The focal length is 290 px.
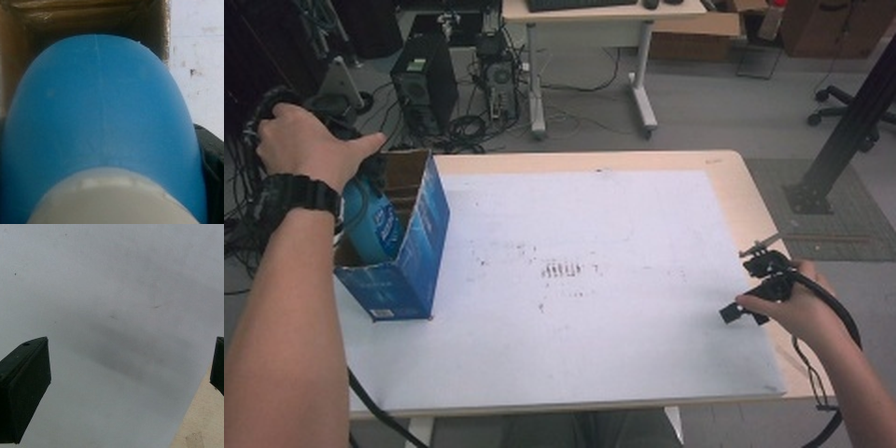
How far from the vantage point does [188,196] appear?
79 millimetres

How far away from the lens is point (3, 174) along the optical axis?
7.6cm

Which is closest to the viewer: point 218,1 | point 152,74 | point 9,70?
point 152,74

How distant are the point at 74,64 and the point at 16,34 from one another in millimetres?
140

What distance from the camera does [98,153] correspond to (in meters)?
0.07

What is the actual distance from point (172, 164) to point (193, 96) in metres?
0.29

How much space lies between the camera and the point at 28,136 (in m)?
0.08

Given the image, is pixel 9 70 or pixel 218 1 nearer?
pixel 9 70

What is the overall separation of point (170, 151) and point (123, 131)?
0.01 meters

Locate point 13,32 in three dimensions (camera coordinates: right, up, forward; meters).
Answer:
(-0.070, 0.057, 0.201)

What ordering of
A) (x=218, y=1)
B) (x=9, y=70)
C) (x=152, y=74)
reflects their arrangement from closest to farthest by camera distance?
(x=152, y=74), (x=9, y=70), (x=218, y=1)

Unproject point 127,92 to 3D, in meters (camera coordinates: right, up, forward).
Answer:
(0.004, 0.005, 0.083)

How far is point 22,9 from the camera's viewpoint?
0.20m

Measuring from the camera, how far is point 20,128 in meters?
0.08

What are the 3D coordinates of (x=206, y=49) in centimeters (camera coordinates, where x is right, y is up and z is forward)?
(10.4, 7.0, 35.2)

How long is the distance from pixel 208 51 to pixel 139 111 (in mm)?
298

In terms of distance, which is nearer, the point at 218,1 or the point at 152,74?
the point at 152,74

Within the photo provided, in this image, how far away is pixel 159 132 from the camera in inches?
3.16

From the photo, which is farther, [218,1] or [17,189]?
[218,1]

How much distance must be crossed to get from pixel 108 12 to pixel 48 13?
0.05m

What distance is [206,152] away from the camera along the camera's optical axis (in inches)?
3.56

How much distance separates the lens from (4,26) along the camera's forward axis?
18.0 centimetres
